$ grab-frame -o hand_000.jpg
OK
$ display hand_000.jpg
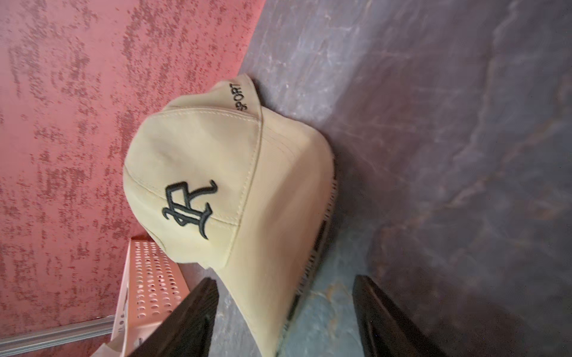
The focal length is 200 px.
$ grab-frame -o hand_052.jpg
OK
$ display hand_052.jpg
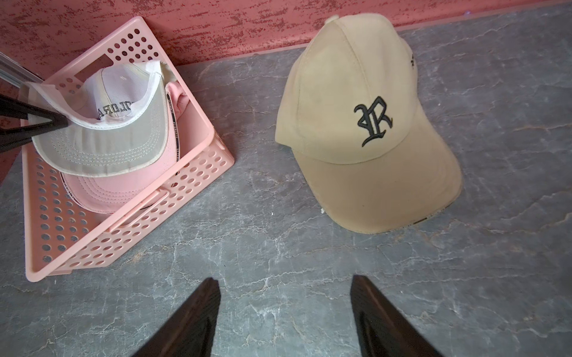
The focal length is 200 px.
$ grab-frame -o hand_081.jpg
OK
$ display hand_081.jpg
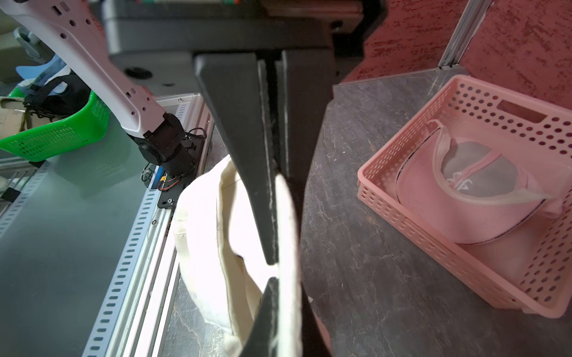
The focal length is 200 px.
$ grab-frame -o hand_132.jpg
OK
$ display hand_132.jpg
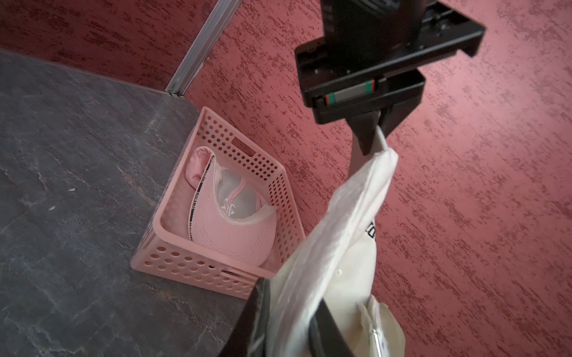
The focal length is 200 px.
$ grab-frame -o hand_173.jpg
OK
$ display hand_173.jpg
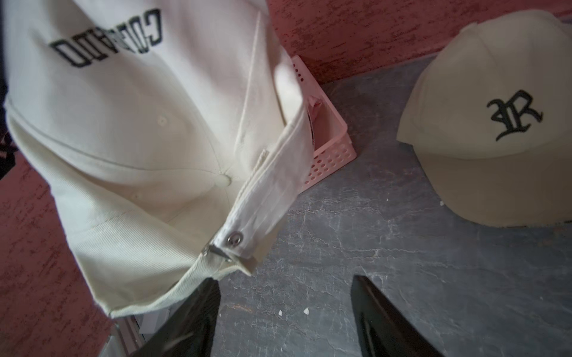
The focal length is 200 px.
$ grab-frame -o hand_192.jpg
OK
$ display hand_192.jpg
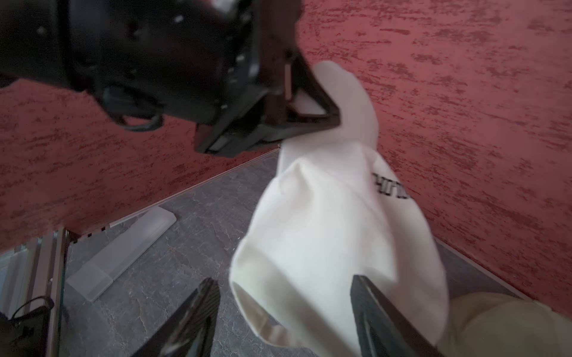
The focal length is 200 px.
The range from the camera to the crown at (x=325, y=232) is 12cm.
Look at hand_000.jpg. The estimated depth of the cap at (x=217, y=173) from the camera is 16cm.
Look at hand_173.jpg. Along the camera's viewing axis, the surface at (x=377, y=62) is 47cm out.
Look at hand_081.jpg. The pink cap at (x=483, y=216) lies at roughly 31cm from the camera.
